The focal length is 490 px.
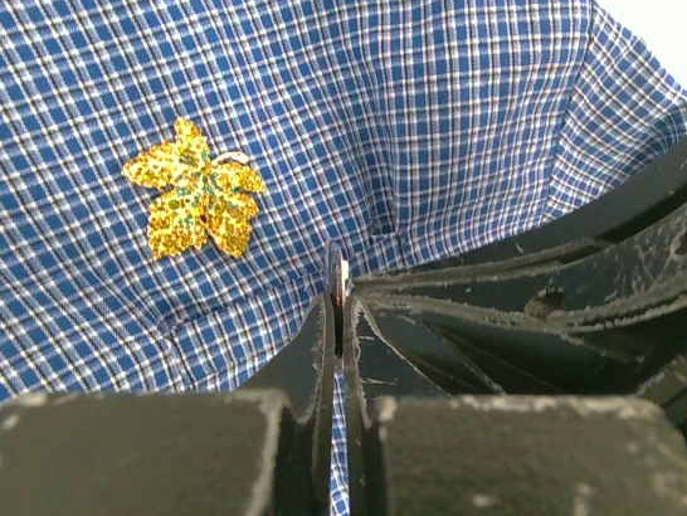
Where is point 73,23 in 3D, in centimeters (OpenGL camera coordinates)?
(-7.6, 6.6, -13.6)

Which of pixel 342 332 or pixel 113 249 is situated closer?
pixel 342 332

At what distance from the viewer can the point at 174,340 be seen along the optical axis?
0.149 m

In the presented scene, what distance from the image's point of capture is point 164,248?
0.482ft

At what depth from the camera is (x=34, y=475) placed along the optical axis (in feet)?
0.103

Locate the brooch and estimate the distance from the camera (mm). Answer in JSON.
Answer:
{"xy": [198, 207], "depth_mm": 152}

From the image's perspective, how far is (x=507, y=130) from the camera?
0.179 metres

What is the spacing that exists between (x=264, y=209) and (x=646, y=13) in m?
0.249

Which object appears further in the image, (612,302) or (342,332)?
(342,332)

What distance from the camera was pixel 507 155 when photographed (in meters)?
0.184

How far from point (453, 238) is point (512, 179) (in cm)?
3.2

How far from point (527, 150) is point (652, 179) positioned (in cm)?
8.5

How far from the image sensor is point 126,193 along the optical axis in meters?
0.144

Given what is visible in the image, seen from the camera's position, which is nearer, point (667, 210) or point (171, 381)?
point (667, 210)

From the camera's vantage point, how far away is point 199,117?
15.4 cm

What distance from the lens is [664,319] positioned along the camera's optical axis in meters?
0.086

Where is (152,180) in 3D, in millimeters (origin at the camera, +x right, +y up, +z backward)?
(-56, 23, -145)

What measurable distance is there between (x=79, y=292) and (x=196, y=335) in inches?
1.39
